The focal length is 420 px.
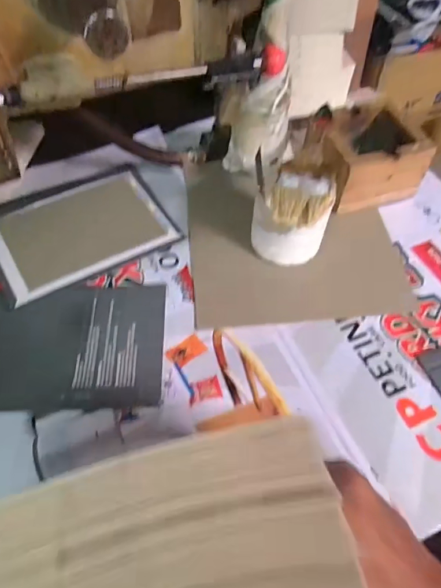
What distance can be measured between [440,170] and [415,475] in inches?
70.93

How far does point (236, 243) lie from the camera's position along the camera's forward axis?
1.785ft

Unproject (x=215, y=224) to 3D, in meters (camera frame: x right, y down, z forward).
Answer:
(-0.006, -0.092, 0.558)

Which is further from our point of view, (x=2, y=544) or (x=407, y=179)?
(x=407, y=179)

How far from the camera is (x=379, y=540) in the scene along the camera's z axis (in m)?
0.226

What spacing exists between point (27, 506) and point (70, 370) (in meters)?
0.309

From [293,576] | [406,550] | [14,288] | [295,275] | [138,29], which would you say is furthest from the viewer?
[295,275]

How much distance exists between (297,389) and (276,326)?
78mm

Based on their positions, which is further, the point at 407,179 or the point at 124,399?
the point at 407,179

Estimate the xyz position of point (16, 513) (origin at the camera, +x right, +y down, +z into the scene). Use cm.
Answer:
(-6.9, 7.4, 14.1)

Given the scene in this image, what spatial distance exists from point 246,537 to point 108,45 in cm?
29.6

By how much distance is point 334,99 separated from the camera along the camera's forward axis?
0.668 metres

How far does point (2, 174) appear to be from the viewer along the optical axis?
13.09 inches

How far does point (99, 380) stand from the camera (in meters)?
0.432

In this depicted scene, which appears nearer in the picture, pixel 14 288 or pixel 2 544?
pixel 2 544

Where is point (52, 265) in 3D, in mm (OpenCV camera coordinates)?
(-300, -51, 749)

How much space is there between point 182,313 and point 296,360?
0.137 metres

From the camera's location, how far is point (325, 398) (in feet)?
1.378

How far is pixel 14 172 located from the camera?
339 millimetres

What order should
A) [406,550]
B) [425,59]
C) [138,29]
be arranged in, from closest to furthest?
[406,550]
[138,29]
[425,59]

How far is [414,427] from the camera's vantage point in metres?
0.402

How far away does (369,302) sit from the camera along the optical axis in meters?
0.496

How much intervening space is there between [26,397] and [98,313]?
11.4 centimetres
